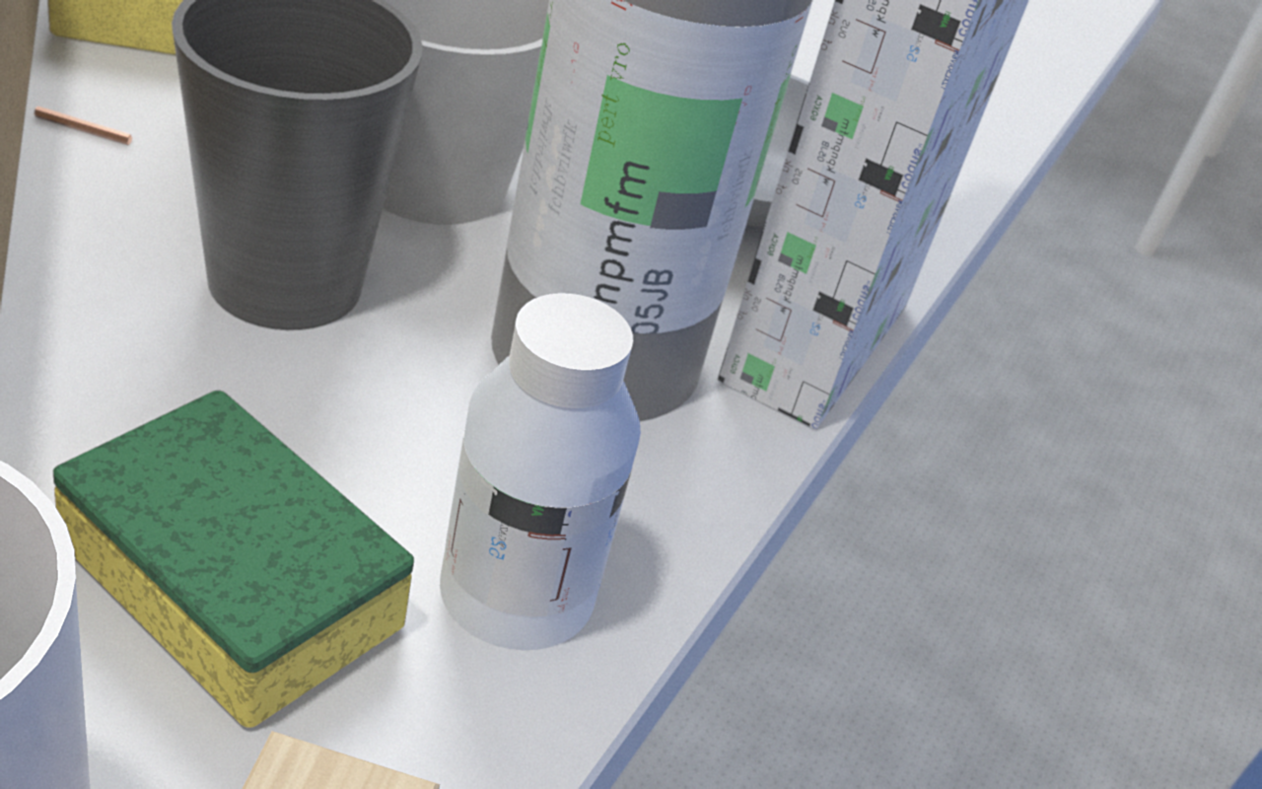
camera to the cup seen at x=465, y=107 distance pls 0.529 meters
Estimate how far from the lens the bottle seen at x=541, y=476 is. 0.383 meters
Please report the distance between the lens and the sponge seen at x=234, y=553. 0.395 meters
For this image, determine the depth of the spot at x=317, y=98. 0.441 meters
